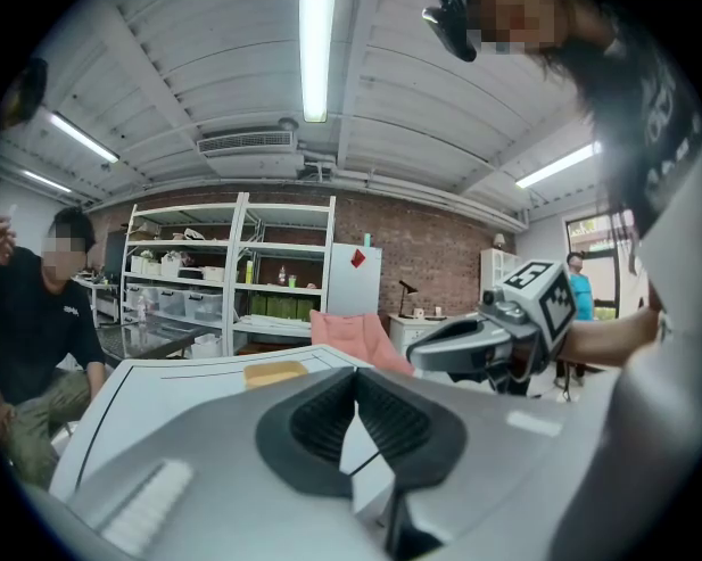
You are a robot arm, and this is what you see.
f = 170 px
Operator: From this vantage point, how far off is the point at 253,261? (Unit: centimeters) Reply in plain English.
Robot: Seen from the camera, the point at 253,261 lies at a depth of 218.7 cm.
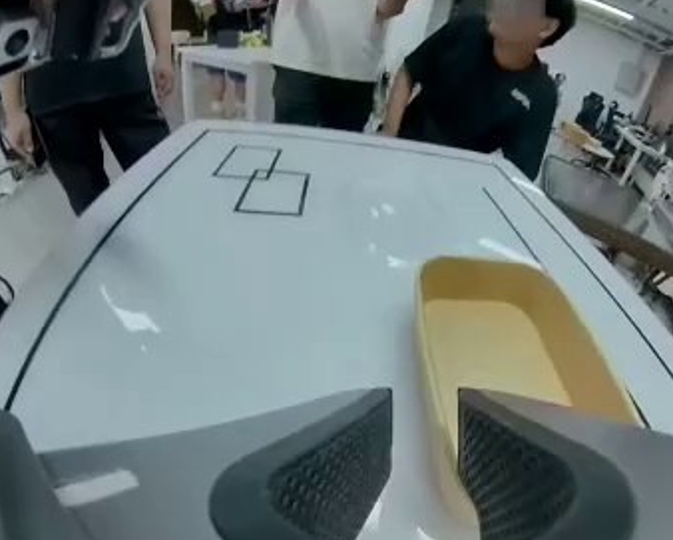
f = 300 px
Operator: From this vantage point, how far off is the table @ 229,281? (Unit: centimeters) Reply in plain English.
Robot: Seen from the camera, the table @ 229,281 lies at a depth of 24.8 cm.
